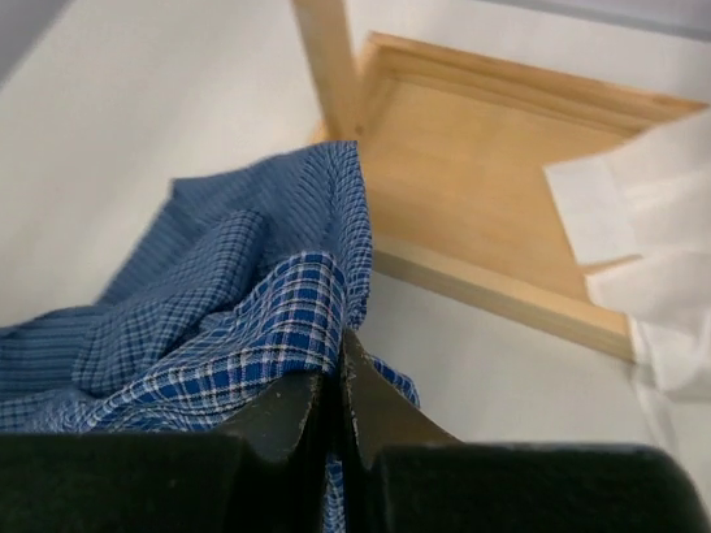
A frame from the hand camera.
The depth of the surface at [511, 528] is 3.1 cm.
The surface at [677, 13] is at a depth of 56.0 cm.
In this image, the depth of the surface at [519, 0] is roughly 61.1 cm.
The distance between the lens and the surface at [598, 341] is 40.7 cm.
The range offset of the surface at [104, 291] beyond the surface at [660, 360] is 14.0 cm.
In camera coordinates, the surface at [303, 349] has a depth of 11.8 cm.
